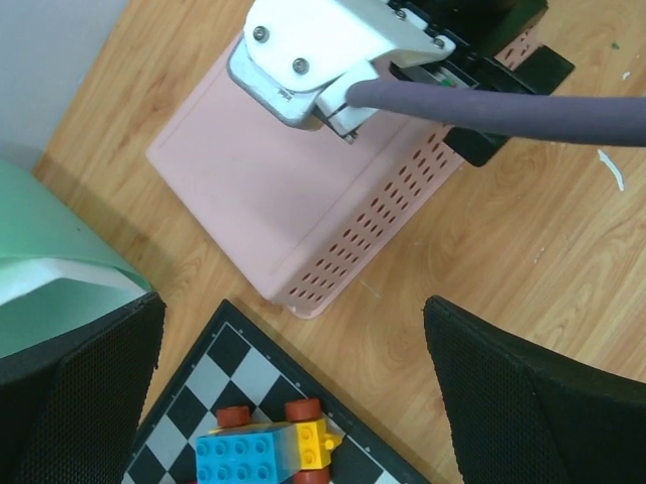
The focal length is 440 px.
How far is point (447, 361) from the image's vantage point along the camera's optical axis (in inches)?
5.03

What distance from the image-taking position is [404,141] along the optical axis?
0.968 ft

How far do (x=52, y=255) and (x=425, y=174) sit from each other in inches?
11.80

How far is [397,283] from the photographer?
0.36m

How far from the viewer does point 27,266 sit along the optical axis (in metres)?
0.31

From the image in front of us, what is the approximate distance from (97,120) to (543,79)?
0.52 metres

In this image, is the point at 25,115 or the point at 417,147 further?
the point at 25,115

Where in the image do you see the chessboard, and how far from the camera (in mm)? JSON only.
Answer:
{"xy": [192, 402], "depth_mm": 387}

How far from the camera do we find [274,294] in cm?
31.1

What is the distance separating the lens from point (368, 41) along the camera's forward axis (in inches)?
5.71

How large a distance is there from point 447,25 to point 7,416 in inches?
7.66

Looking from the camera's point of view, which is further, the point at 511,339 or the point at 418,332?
the point at 418,332

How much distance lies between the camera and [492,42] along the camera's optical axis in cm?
18.6

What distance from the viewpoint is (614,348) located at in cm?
30.0

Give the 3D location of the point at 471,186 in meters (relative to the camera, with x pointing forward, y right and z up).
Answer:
(0.355, 0.118, 0.044)

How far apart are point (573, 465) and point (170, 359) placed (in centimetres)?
41.7

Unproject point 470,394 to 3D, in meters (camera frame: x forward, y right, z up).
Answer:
(0.111, 0.037, -0.038)

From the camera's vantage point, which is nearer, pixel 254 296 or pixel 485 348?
pixel 485 348
